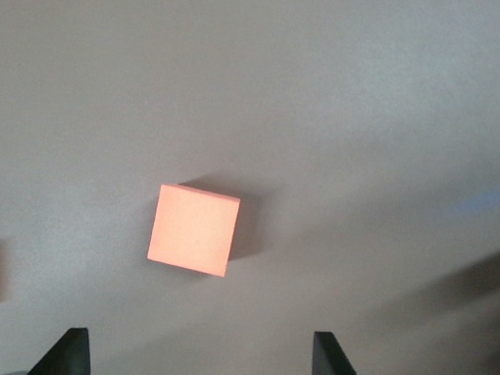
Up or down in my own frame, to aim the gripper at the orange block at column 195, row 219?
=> up
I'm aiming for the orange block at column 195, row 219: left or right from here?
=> left
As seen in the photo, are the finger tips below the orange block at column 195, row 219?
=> yes
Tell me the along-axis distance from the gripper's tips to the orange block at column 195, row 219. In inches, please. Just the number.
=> 5.3
